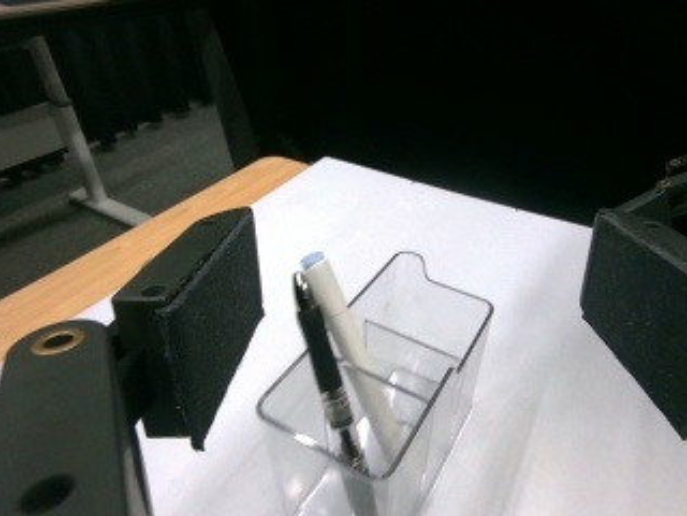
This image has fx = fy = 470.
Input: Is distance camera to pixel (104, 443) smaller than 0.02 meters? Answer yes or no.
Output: No
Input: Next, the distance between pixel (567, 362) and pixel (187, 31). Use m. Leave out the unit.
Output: 2.630
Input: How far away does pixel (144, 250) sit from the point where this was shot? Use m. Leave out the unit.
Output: 0.487
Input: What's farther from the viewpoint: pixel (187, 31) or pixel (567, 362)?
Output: pixel (187, 31)
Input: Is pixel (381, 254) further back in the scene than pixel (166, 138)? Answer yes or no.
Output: No
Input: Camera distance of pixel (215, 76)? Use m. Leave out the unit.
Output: 1.438
